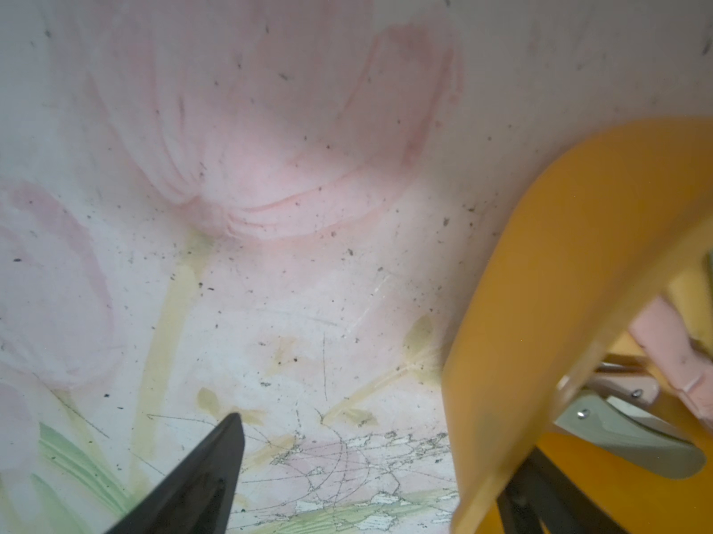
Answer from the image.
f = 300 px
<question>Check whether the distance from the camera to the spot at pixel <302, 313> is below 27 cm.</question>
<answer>yes</answer>
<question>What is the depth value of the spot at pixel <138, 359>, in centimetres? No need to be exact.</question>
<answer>15 cm</answer>
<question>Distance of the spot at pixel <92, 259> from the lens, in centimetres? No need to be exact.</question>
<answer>12 cm</answer>
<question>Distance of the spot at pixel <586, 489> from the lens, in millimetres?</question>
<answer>140 mm</answer>
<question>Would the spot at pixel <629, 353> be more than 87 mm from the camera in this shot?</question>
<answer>yes</answer>
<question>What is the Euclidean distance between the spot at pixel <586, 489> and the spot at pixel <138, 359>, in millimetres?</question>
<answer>221 mm</answer>
